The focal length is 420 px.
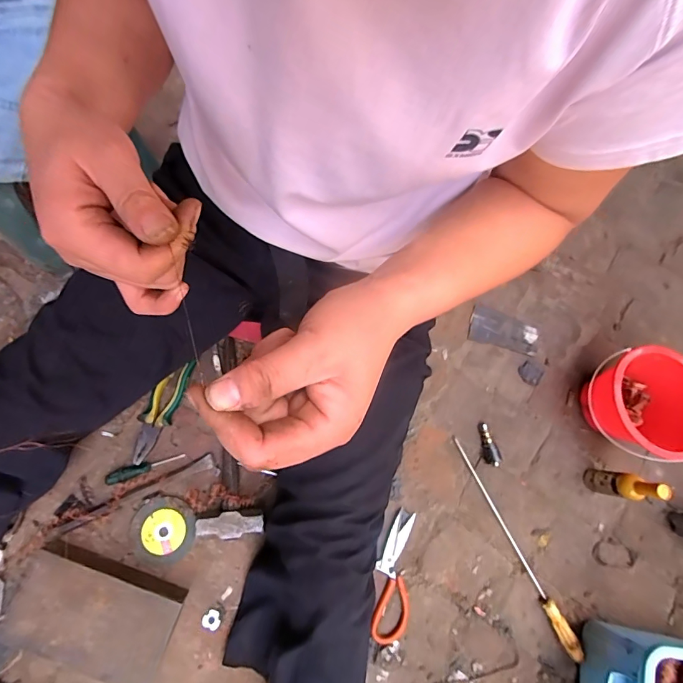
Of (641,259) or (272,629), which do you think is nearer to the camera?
(272,629)

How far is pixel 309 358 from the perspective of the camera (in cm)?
20.3

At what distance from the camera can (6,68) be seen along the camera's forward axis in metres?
0.462

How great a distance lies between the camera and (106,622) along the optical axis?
59.5 cm

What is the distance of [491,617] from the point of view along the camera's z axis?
753 mm

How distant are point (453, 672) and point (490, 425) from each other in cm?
39.7

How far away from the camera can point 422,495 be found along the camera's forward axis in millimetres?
783

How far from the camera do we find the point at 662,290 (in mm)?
991

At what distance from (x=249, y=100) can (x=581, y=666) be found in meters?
0.947

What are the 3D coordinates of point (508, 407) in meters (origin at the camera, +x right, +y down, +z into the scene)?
(0.322, 0.126, 0.848)

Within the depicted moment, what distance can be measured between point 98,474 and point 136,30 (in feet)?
2.108

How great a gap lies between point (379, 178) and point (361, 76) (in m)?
0.073

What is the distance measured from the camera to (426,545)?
76.2cm

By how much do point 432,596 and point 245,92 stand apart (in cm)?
79.3

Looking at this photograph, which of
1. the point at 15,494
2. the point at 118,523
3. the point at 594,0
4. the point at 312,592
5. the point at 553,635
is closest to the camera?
the point at 594,0

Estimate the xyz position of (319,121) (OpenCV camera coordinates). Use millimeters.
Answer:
(-14, -132, 240)

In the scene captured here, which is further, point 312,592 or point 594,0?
point 312,592

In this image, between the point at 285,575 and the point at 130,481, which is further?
the point at 130,481

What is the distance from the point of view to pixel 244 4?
198 millimetres

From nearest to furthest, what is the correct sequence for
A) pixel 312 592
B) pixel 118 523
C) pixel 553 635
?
1. pixel 312 592
2. pixel 118 523
3. pixel 553 635

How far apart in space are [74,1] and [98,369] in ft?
1.207

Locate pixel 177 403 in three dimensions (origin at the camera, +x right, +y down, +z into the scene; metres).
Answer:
(-0.287, 0.105, 0.717)

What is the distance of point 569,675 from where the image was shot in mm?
751
